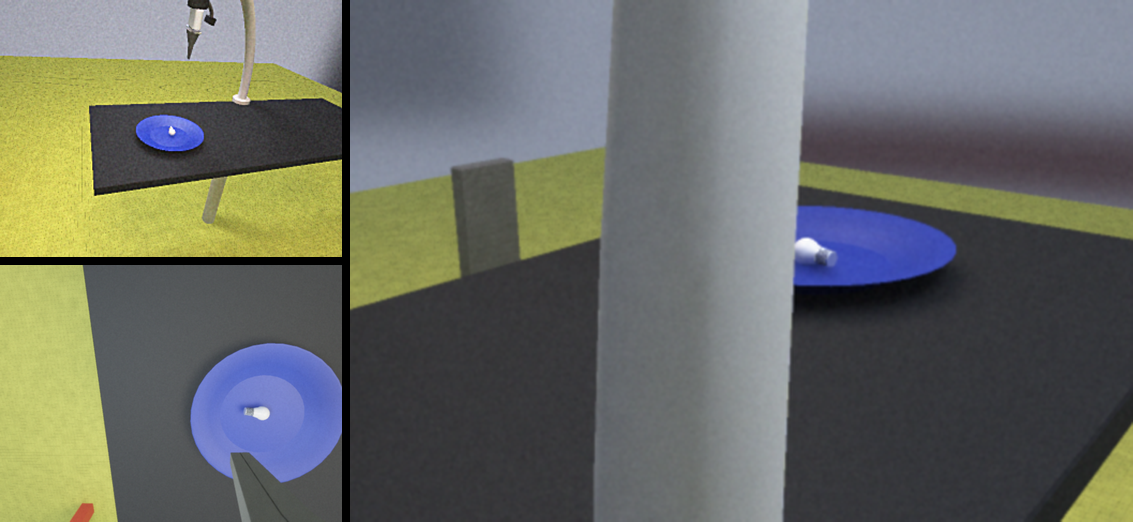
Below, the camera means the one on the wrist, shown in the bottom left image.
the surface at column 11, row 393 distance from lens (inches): 57.4
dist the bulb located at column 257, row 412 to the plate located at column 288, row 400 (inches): 2.4
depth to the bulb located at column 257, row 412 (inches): 14.1
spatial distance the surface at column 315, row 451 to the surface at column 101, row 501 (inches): 63.2
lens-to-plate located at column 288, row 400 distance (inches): 14.5
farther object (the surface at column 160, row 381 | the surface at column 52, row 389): surface at column 52, row 389
